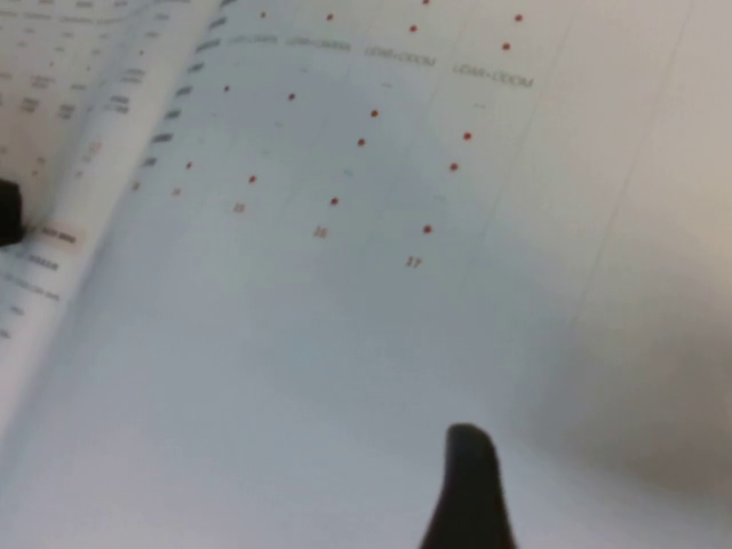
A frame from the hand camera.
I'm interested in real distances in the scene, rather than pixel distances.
The direct distance between the spot at pixel (571, 121) and the spot at pixel (591, 143) works out to 0.9cm.
The direct distance between the spot at pixel (556, 92) and the spot at pixel (468, 345) works out to 7.1cm.
The direct distance between the spot at pixel (351, 455) and the spot at pixel (639, 483) works out to 6.4cm.
The camera sees the spot at pixel (571, 121) at a depth of 17.7cm.
Depth-wise, of the spot at pixel (639, 483) and the spot at pixel (591, 143), the nearer is the spot at pixel (639, 483).
The camera is separated from the spot at pixel (556, 92) by 18.1cm.
